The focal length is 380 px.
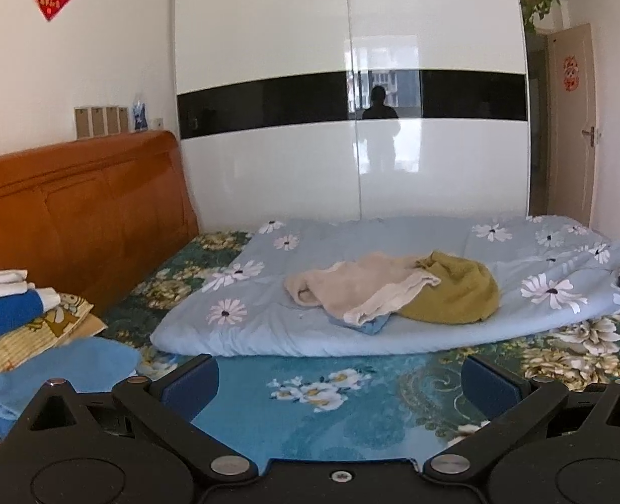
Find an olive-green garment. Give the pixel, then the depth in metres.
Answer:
(454, 293), 0.947 metres

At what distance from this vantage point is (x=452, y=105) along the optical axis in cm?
188.6

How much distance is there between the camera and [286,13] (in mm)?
1859

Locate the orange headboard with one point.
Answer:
(61, 210)

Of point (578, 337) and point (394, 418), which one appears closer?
point (394, 418)

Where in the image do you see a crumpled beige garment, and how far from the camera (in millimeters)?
(363,288), 1032 millimeters

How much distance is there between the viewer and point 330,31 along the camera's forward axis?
1861mm

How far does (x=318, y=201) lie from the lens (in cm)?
216.5

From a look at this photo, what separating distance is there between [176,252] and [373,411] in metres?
1.386

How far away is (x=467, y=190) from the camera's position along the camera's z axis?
201.7 centimetres

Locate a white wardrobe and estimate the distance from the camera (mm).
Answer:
(353, 79), 1928 mm

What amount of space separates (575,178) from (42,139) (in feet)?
12.503

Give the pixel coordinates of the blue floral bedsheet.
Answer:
(363, 412)

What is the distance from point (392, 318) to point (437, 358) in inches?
6.66

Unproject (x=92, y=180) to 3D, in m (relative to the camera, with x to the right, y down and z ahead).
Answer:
(-0.825, -0.274, 1.239)

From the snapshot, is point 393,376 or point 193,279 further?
point 193,279

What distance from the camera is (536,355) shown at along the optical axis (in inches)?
30.09

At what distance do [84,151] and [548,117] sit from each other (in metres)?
3.862

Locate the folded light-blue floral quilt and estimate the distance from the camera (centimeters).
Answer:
(288,326), 96.9 centimeters

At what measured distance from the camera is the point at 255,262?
59.14 inches

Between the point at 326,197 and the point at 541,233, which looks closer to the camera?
the point at 541,233

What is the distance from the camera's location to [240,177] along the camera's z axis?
2.184 metres

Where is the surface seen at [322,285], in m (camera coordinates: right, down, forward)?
(0.037, 0.097, 1.088)
